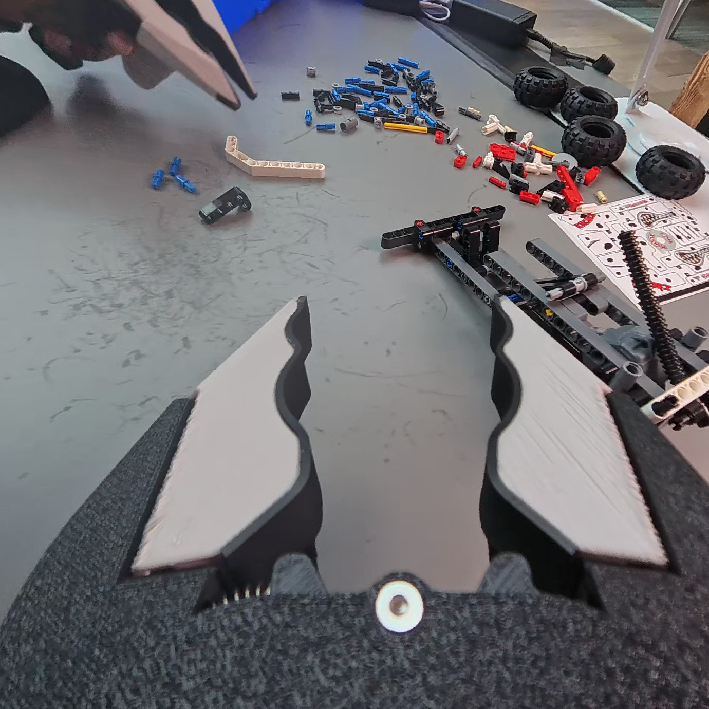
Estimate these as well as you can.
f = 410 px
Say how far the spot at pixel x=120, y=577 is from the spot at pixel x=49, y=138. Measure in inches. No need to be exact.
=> 14
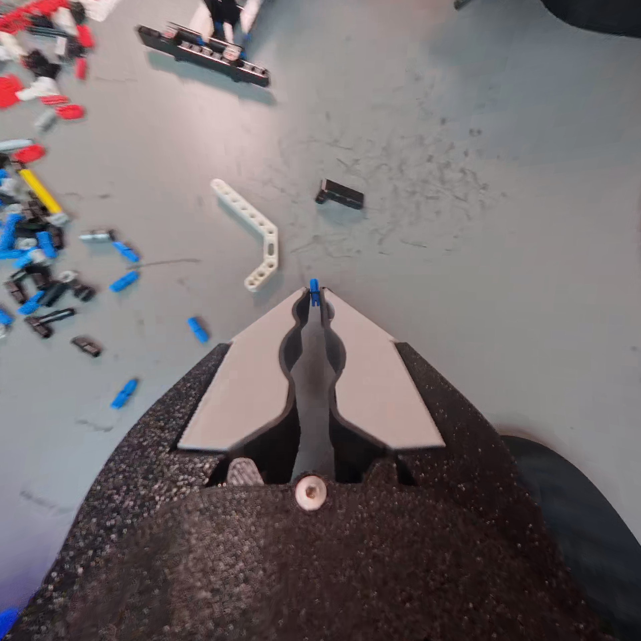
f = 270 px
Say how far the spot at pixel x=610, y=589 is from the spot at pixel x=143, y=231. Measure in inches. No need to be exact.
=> 12
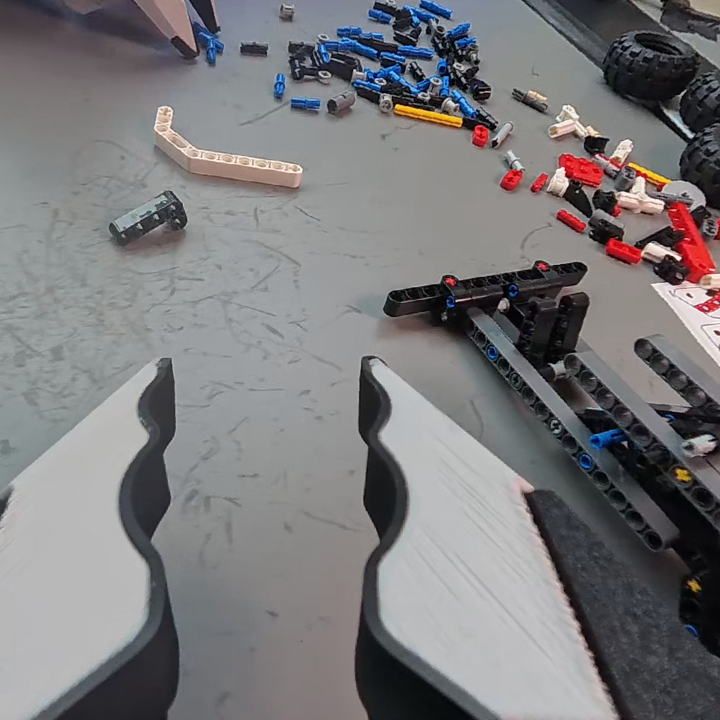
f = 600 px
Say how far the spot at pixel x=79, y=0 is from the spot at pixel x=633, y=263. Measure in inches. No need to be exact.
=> 13
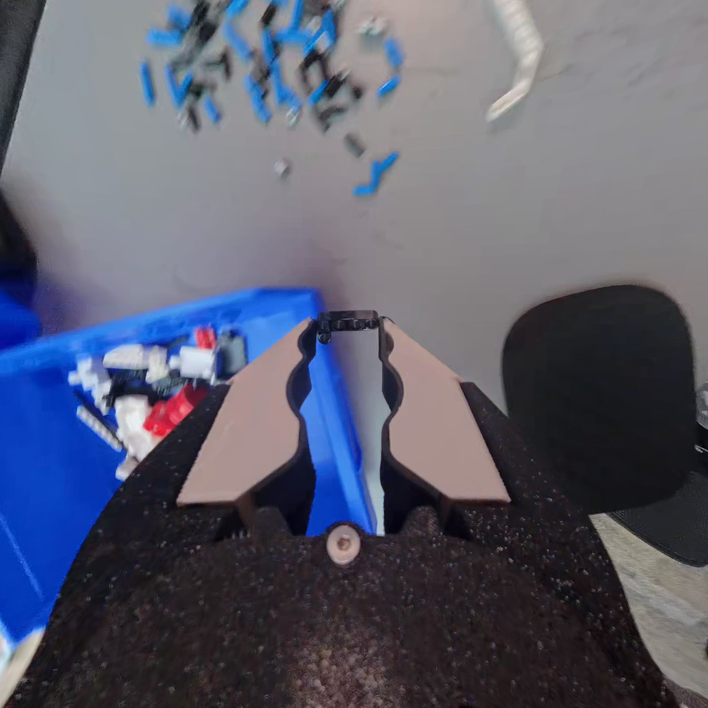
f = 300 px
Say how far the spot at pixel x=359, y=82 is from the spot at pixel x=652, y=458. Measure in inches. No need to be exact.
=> 14
